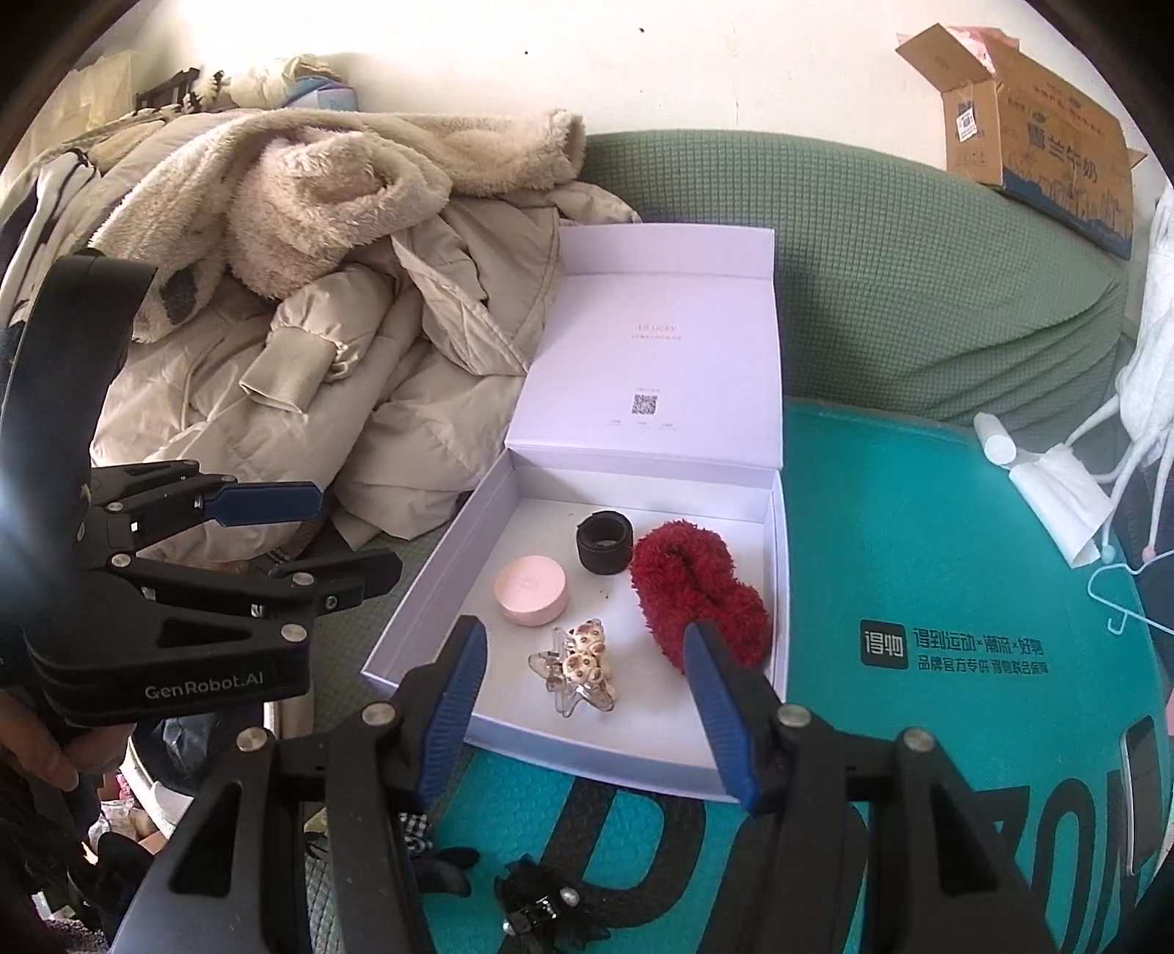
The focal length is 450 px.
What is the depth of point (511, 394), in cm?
39.1
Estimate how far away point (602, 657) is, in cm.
24.5
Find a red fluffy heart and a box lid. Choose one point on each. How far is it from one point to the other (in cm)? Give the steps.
Red fluffy heart: at (682, 568), depth ≈ 26.7 cm
Box lid: at (658, 352), depth ≈ 37.6 cm
Gap across the image ≈ 17.2 cm
Depth gap = 37.6 - 26.7 = 10.9 cm
Straight-line distance = √(gap across the image² + depth gap²) = √(17.2² + 10.9²) = 20.4 cm
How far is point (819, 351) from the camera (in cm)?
48.1
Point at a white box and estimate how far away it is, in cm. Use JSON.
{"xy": [662, 312], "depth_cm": 39.6}
